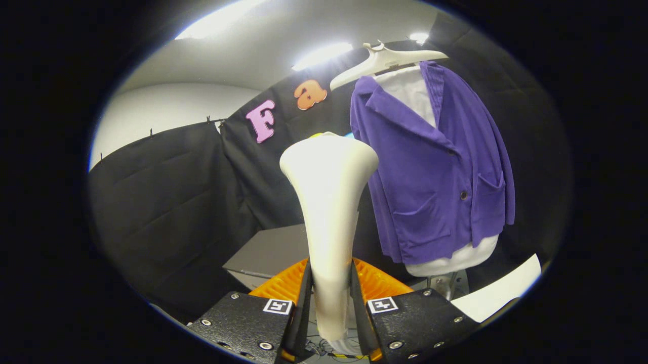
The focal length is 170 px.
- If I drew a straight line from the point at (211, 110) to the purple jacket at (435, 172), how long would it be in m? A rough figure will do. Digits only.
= 2.23
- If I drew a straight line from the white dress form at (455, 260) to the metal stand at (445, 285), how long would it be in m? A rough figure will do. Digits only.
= 0.51
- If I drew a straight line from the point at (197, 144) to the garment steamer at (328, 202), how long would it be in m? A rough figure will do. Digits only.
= 1.30
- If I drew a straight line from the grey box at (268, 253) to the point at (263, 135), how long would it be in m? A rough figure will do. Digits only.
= 0.87
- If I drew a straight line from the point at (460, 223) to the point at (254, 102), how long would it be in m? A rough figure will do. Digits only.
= 1.37
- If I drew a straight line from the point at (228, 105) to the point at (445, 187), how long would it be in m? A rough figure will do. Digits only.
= 2.46
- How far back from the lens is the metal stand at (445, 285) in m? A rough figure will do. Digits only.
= 0.55
